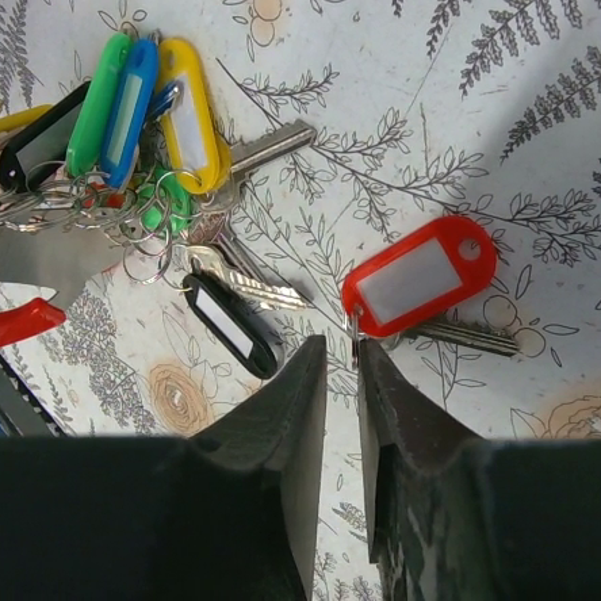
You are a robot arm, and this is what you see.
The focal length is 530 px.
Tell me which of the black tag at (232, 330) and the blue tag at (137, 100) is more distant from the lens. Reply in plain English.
Of the black tag at (232, 330) and the blue tag at (137, 100), the one with the larger depth is the black tag.
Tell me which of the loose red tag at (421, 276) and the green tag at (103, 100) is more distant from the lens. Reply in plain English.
Of the loose red tag at (421, 276) and the green tag at (103, 100), the one with the larger depth is the green tag.
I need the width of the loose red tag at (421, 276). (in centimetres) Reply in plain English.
The span of the loose red tag at (421, 276) from edge to edge is 2 cm.
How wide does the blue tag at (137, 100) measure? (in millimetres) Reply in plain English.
For the blue tag at (137, 100), the width is 11 mm.
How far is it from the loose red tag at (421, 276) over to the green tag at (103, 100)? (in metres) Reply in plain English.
The real-world distance between the loose red tag at (421, 276) and the green tag at (103, 100) is approximately 0.11 m.
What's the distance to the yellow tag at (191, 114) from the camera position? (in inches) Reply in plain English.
From where the picture was taken, the yellow tag at (191, 114) is about 7 in away.
